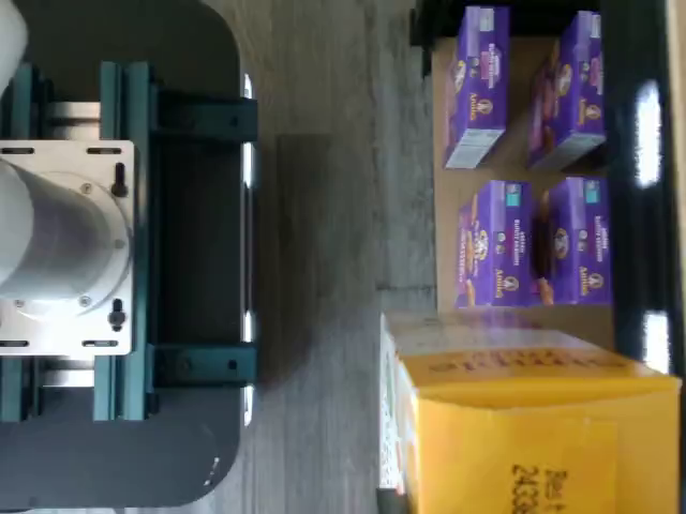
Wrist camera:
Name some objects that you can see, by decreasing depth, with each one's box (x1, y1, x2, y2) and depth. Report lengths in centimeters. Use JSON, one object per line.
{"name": "purple box", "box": [530, 11, 606, 169], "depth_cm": 76.0}
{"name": "purple box", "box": [444, 6, 509, 168], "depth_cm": 72.2}
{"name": "purple box", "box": [539, 178, 612, 304], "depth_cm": 71.6}
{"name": "purple box", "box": [456, 181, 538, 307], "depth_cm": 71.0}

